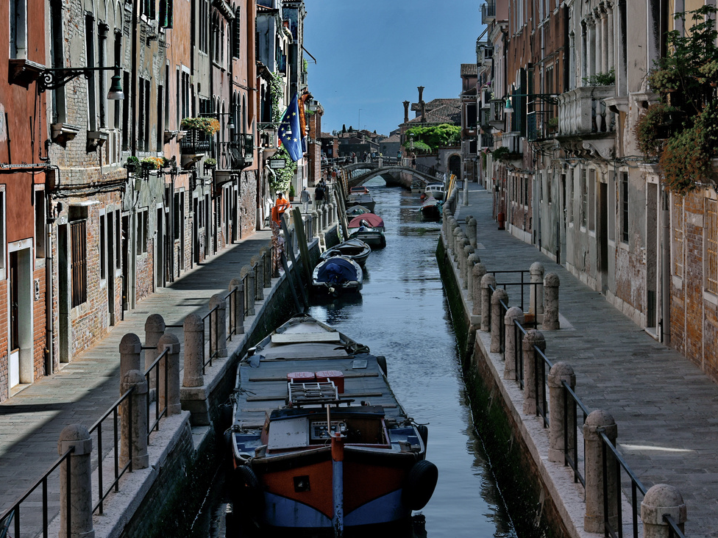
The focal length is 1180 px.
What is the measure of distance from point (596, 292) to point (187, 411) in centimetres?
1262

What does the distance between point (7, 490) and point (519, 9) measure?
33.0 m

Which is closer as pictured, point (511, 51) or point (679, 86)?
point (679, 86)

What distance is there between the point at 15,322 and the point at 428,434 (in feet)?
18.6

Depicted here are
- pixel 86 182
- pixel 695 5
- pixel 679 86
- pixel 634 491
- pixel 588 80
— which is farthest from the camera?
pixel 588 80

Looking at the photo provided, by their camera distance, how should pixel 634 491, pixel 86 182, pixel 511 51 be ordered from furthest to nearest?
pixel 511 51 > pixel 86 182 > pixel 634 491

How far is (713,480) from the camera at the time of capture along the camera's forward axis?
386 inches

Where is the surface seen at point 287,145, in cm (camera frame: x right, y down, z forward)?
(-276, -474, 4524)

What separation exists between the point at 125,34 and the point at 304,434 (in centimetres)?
1166

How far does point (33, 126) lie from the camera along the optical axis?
588 inches

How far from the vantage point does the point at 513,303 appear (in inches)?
860

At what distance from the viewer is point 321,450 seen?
37.0 feet

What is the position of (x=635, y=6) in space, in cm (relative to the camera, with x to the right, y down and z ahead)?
(451, -429, 1927)

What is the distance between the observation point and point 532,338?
12.2m

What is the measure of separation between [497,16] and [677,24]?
3454 centimetres

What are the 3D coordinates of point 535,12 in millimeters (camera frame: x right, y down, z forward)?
(5265, -7631, 35069)

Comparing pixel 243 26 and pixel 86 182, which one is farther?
pixel 243 26

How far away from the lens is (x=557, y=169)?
3036cm

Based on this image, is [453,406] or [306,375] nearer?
[306,375]

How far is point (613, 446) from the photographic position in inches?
307

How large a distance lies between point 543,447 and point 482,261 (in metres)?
19.5

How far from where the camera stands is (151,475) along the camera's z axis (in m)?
10.3

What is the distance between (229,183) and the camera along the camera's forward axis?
38.5 meters
